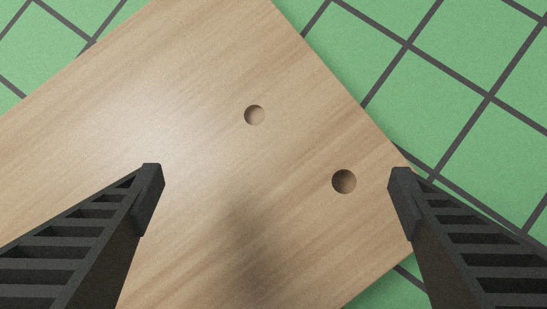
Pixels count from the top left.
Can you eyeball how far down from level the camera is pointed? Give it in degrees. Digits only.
82
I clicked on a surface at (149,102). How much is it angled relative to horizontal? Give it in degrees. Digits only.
0
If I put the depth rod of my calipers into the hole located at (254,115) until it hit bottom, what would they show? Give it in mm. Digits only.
5
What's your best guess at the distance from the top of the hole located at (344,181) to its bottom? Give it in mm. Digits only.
15
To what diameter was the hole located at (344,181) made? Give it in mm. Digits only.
11
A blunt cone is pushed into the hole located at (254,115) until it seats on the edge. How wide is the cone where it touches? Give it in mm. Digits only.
10
